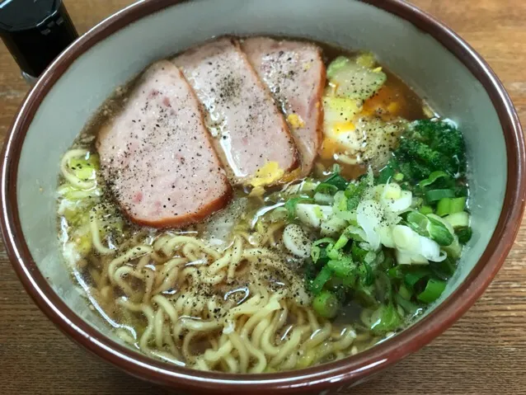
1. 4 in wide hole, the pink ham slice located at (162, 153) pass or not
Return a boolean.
true
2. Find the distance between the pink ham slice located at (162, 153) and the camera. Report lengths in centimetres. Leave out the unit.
33.1
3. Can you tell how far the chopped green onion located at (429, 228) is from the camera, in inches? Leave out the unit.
11.4
